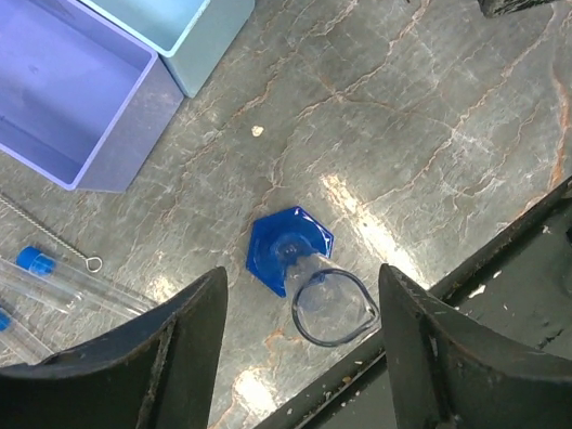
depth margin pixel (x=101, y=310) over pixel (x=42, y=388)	22 cm
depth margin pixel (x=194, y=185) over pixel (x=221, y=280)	13 cm
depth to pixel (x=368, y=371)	28 cm
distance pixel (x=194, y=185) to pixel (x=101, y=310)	10 cm
